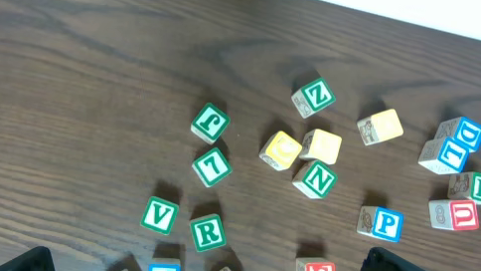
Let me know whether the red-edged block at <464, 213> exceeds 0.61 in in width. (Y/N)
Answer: Y
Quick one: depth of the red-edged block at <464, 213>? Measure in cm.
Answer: Estimated at 34.0 cm.
